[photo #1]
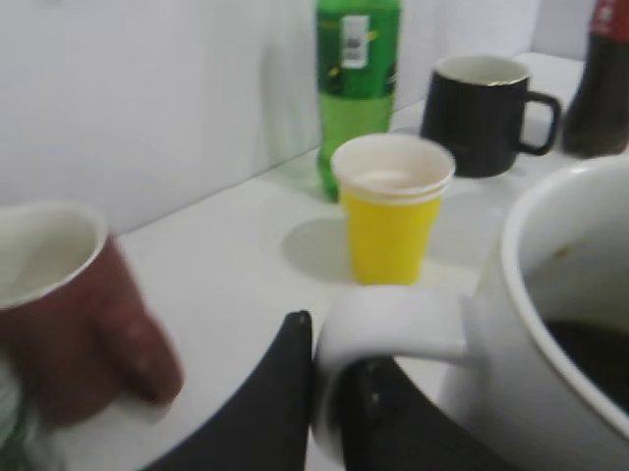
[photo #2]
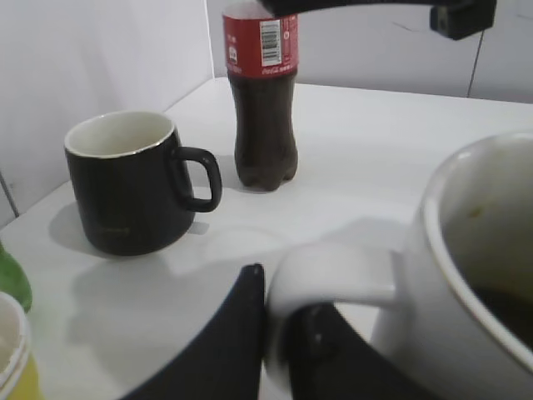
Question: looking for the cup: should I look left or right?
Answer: Left

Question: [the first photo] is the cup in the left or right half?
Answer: Right

